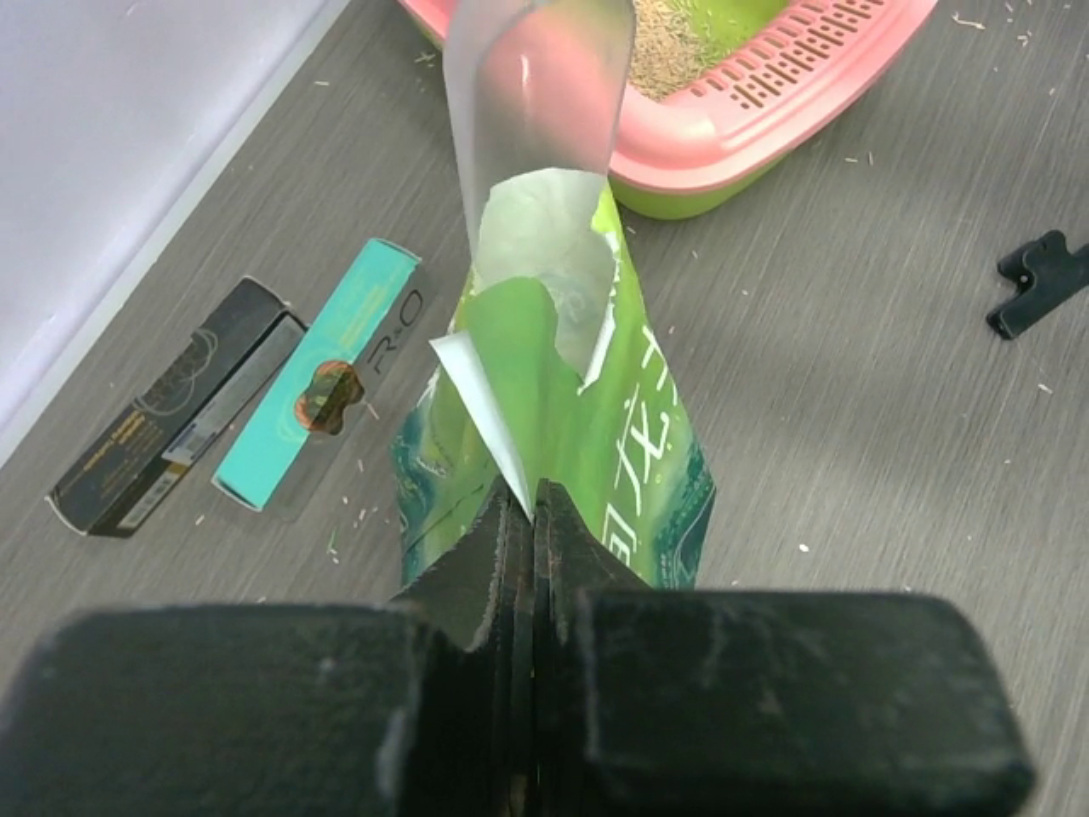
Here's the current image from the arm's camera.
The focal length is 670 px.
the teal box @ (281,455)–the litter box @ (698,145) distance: 30.7 centimetres
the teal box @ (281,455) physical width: 5.8 centimetres
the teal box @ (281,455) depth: 40.4 centimetres
